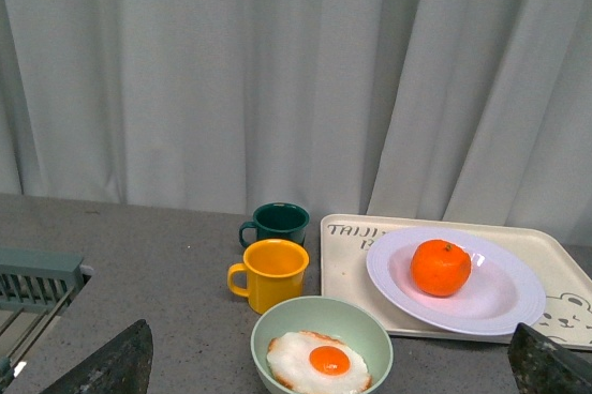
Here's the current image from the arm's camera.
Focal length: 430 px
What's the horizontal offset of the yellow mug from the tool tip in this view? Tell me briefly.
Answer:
Just about 2.6 cm left.
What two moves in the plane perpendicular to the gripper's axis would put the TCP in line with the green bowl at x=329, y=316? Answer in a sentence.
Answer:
It's 3.6 cm right and 22.1 cm down.
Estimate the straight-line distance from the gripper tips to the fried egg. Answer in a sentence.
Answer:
That's about 33.7 cm.
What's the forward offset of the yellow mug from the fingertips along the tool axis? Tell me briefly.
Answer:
Something like 38.7 cm.
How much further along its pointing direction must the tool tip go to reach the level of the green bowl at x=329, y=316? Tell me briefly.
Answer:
29.3 cm along the approach axis.
